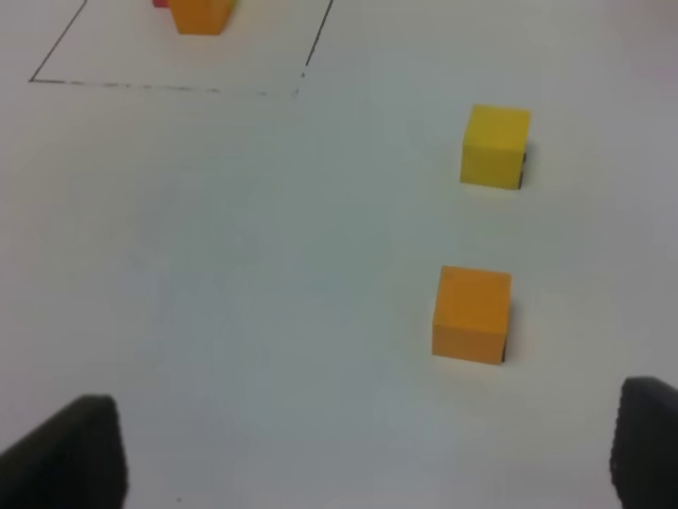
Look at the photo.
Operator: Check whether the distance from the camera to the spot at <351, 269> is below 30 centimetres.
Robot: No
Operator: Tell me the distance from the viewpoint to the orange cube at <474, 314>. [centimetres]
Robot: The orange cube at <474, 314> is at a depth of 34.4 centimetres.
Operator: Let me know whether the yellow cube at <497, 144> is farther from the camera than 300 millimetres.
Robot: Yes
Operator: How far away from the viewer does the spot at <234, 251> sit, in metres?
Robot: The spot at <234, 251> appears at a camera distance of 0.429 metres.
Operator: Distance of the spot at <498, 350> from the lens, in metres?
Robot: The range from the camera to the spot at <498, 350> is 0.350 metres.
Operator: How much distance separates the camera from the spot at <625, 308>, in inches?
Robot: From where the picture was taken, the spot at <625, 308> is about 15.0 inches away.
